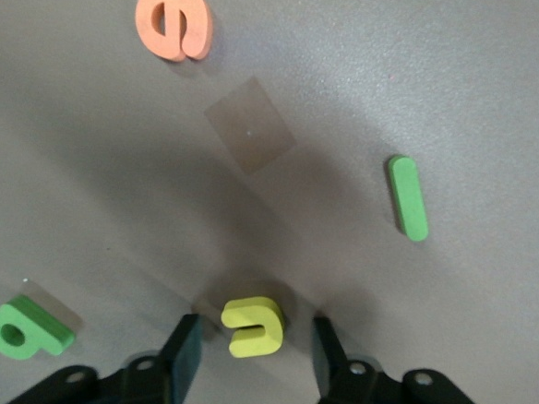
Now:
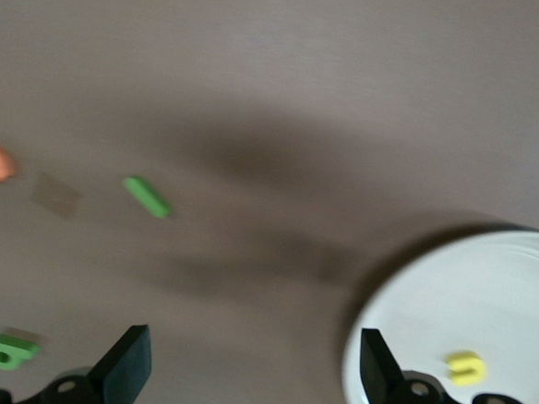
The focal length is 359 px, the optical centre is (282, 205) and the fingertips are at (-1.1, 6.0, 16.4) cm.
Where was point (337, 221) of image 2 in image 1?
out of view
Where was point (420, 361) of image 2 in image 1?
out of view
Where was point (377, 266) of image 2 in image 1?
out of view
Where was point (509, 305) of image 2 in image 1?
out of view
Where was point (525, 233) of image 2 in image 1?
out of view
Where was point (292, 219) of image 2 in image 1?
out of view
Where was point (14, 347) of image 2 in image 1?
[36, 324]
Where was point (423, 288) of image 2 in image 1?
out of view
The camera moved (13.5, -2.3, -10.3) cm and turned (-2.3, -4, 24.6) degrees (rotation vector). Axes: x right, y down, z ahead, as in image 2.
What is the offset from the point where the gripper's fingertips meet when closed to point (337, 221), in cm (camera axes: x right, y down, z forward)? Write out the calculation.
In image 1: out of view, so can't triangulate
Estimated depth ~ 23.6 cm
Right of the camera = (x - centre x) * depth / focal length = (337 - 282) * 23.6 / 359 = 3.6 cm
Down from the camera = (y - centre y) * depth / focal length = (221 - 205) * 23.6 / 359 = 1.1 cm
Offset = (right, down, depth) - fingertips = (3.6, 1.1, 23.6) - (-1.1, 6.0, 16.4) = (4.7, -4.9, 7.2) cm
If I closed now, would that point be between the fingertips? no
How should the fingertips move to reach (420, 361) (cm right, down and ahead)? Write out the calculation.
In image 1: out of view, so can't triangulate
Estimated depth ~ 25.8 cm
Right of the camera ~ 10.1 cm
Down from the camera ~ 11.4 cm
Offset = (right, down, depth) - fingertips = (10.1, 11.4, 25.8) - (-1.1, 6.0, 16.4) = (11.2, 5.4, 9.4) cm
If I closed now, would that point be between the fingertips? no
